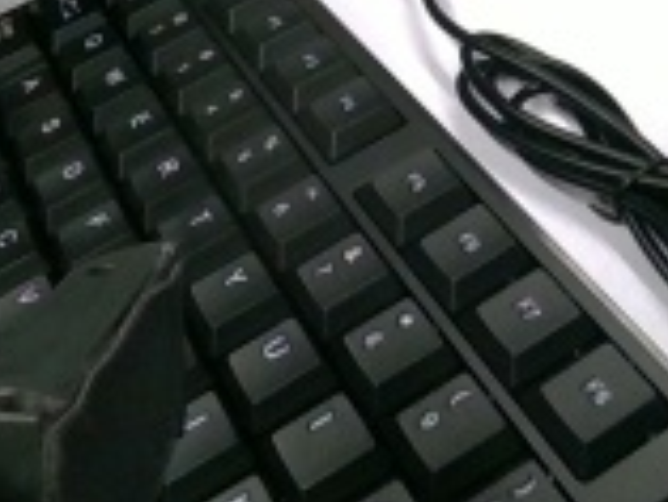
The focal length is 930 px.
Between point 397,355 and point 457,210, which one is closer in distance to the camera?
point 397,355

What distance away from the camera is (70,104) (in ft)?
0.762

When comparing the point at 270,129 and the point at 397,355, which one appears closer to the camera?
the point at 397,355

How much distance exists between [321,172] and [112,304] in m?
0.117

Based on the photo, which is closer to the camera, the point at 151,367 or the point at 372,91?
the point at 151,367

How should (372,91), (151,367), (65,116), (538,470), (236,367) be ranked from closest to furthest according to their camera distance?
(151,367), (538,470), (236,367), (372,91), (65,116)

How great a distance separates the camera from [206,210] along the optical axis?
0.632ft

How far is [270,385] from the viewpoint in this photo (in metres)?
0.163

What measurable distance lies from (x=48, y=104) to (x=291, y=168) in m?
0.073

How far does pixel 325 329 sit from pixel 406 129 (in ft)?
0.167

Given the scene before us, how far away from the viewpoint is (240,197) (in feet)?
0.642

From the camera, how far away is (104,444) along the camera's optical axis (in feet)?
0.244

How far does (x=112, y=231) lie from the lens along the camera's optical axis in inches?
7.74

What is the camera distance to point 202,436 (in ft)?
0.525

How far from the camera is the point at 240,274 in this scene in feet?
0.589

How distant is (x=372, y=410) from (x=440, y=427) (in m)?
0.015

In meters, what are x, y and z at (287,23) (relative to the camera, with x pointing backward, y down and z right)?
(-0.224, -0.055, -0.011)

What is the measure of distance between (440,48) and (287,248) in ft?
0.282

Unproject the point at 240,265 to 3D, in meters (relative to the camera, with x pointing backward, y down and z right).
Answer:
(-0.181, 0.003, -0.018)

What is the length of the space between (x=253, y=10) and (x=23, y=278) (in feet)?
0.289

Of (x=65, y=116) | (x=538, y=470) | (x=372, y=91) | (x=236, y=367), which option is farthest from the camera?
(x=65, y=116)

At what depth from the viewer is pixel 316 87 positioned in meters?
0.209

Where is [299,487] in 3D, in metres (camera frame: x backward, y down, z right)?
(-0.149, 0.038, -0.005)
